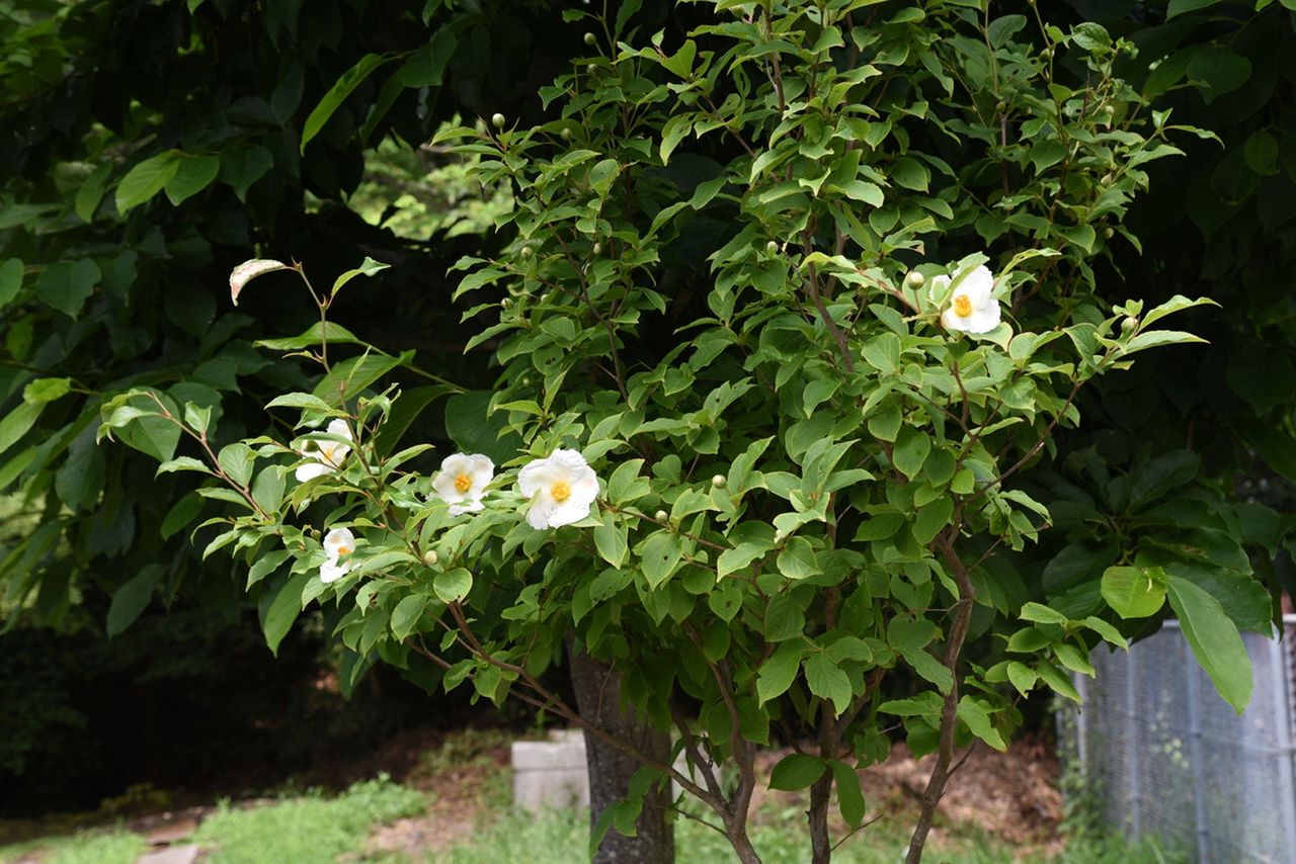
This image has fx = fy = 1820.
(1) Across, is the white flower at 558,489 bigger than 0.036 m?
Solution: yes
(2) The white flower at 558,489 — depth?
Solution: 1.5 m
